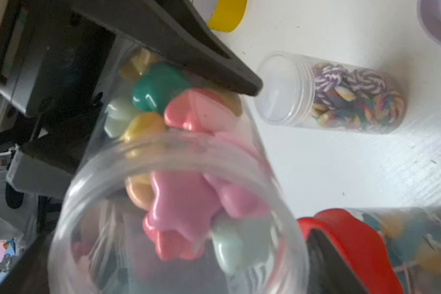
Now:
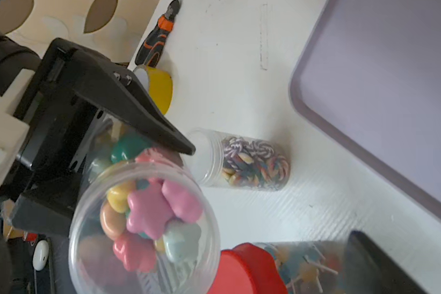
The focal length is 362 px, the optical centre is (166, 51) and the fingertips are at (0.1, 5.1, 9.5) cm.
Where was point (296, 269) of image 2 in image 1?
[411, 250]
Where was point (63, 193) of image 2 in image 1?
[78, 141]
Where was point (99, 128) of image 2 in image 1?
[124, 53]
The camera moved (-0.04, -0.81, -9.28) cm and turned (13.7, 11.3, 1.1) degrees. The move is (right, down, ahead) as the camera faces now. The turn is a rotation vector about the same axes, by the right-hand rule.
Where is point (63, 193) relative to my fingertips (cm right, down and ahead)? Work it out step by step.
Same point in image 1: (78, 141)
Lens distortion: small
Corrected for the turn = (78, 141) rotated by (-13.7, -11.3, -1.1) degrees = (-13, 255)
Shift in x = -13 - 63 = -76 px
Pixels from centre = -13 - 166 = -179 px
Depth = (focal length · move right - pixels from centre · move ahead) / shift = (362 · (-0.04) - (-179) · (-9.28)) / (-76) = (-14.48 - 1661.12) / (-76) = -1675.6 / (-76) = 22.0 cm
Right of the camera ≈ -6.3 cm
Down from the camera ≈ 8.1 cm
Offset = (right, down, depth) - fingertips = (-6.3, 8.1, 22.0) - (0.1, 5.1, 9.5) = (-6.4, 3.0, 12.5) cm
Would closing now pinch that exact spot? no
